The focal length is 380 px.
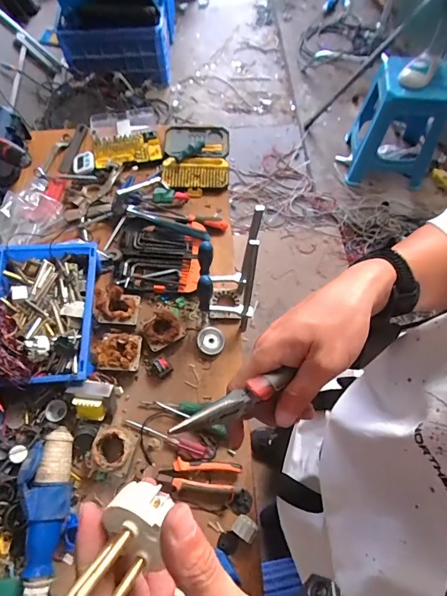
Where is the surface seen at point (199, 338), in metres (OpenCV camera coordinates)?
(-0.054, 0.090, 0.853)

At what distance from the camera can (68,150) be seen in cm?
112.2

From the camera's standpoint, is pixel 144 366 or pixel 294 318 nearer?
pixel 294 318

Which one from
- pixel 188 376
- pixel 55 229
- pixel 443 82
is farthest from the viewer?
pixel 443 82

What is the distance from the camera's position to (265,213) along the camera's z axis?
6.535 ft

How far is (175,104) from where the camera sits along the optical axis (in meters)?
2.41

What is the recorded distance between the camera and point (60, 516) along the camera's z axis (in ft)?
2.18

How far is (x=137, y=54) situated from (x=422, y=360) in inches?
108.48

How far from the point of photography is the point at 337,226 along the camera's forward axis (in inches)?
76.95

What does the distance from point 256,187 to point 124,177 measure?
1.19 meters

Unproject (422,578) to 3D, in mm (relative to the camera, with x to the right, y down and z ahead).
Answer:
(148, 208, 283)

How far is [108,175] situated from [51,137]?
0.25 m

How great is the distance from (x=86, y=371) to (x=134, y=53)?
2433mm

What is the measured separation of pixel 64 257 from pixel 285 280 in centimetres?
112.1

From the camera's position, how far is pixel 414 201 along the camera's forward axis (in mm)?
2070

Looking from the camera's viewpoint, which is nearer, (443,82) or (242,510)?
(242,510)

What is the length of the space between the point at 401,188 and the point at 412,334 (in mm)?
1994

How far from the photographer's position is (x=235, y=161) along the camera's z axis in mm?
2196

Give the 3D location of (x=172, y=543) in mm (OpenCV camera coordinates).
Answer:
(-22, 105, 162)

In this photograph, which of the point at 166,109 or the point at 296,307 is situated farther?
the point at 166,109

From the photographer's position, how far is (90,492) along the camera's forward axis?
73.9 centimetres

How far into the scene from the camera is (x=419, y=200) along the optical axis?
2096 mm

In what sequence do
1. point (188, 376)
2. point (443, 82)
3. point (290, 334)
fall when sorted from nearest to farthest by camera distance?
point (290, 334), point (188, 376), point (443, 82)
